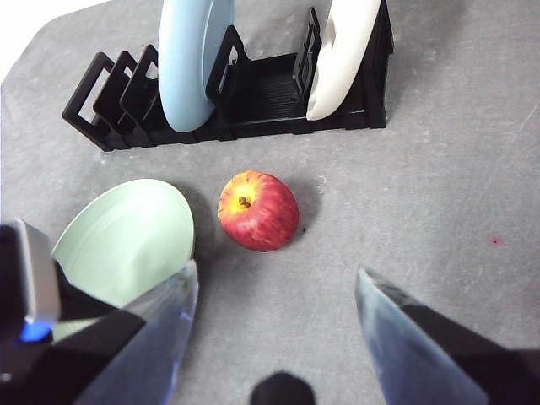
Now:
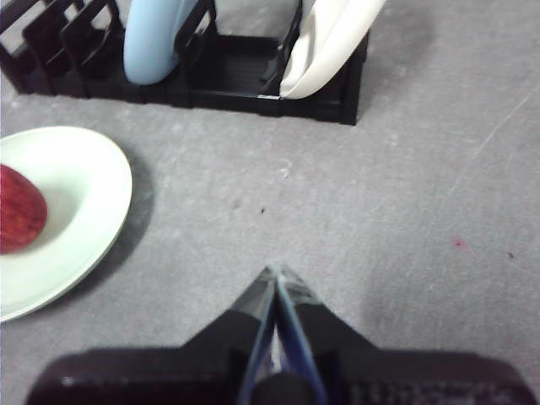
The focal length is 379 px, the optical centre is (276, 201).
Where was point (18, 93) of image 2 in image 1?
[104, 151]
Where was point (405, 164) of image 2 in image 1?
[437, 162]
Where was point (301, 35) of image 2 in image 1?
[324, 44]
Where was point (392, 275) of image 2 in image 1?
[427, 281]
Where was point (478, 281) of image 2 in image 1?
[516, 279]
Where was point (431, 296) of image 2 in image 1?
[467, 299]
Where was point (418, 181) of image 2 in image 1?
[452, 179]
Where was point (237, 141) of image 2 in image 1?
[277, 164]
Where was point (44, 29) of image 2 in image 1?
[109, 97]
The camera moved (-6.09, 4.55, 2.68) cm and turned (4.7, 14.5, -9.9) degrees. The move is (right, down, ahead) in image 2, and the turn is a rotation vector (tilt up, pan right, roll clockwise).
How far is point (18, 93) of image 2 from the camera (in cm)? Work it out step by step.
In image 1: (104, 151)
Lens distortion: small
Without the rotation = (104, 151) rotated by (-4.7, -14.5, 9.9) degrees = (-15, 135)
Shift in y = 135 - 93 = 42 px
Pixels from centre = 135 - 201 = -66 px
Depth = (focal length · move down - pixels from centre · move ahead) / shift = (379 · 4.55 - (-66) · 2.68) / 42 = (1724.45 - (-176.88)) / 42 = 1901.33 / 42 = 45.3 cm
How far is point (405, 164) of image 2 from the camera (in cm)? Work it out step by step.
In image 1: (437, 162)
Lens distortion: small
Without the rotation = (437, 162) rotated by (-4.7, -14.5, 9.9) degrees = (334, 213)
Shift in x = 334 - 405 = -71 px
Pixels from centre = 334 - 276 = 58 px
Depth = (focal length · move right - pixels from centre · move ahead) / shift = (379 · (-6.09) - 58 · 2.68) / (-71) = (-2308.11 - 155.44) / (-71) = -2463.55 / (-71) = 34.7 cm
